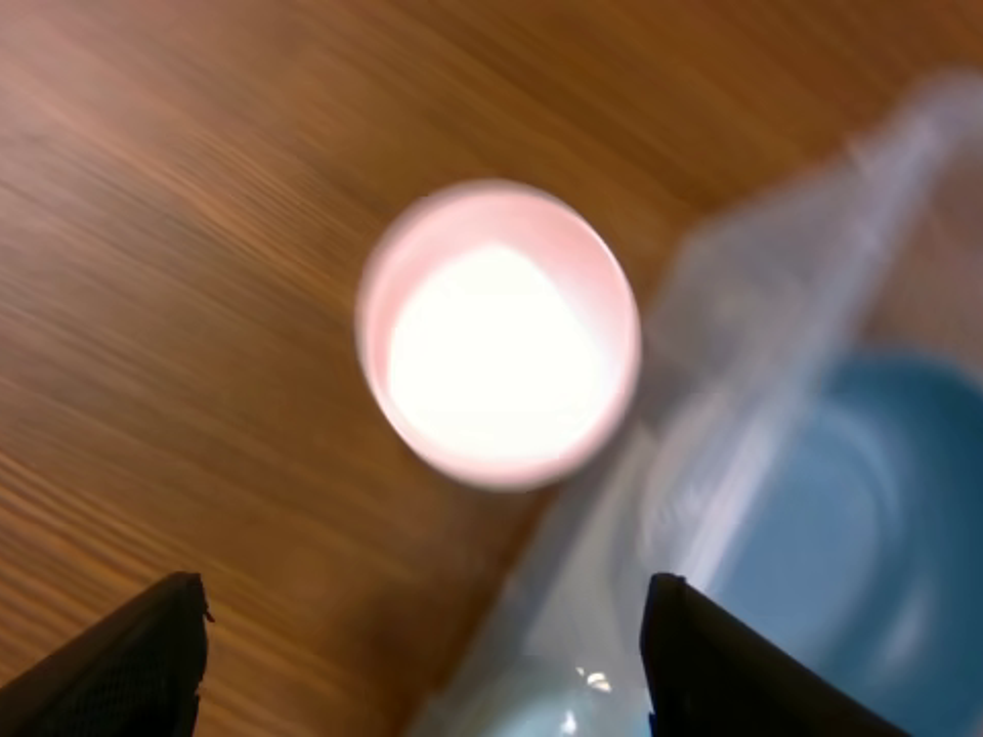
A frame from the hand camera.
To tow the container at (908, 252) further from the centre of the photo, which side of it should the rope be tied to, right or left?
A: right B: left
A
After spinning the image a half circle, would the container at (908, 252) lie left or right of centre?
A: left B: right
A
